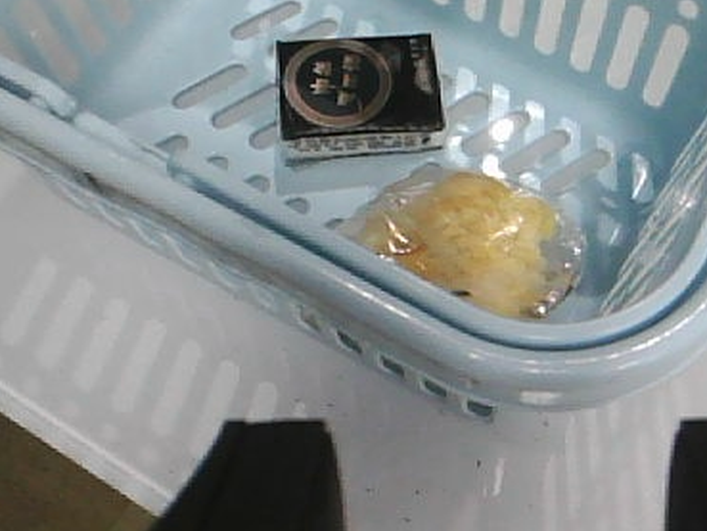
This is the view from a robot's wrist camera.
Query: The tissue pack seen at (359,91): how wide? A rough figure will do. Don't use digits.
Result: seven centimetres
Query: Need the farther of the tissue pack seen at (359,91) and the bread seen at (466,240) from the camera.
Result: the tissue pack
